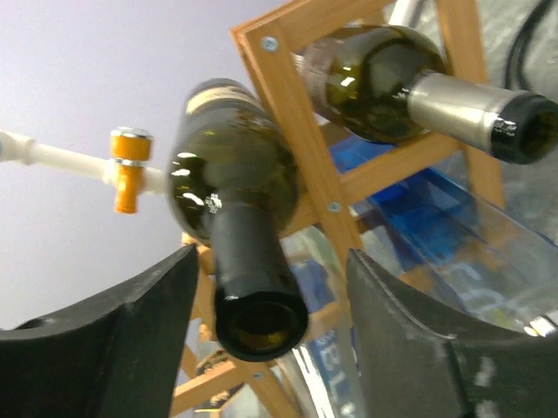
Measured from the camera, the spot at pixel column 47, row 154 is 44.3 cm away.
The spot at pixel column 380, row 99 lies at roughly 22.0 cm from the camera.
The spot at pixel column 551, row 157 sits 27.7 cm from the camera.
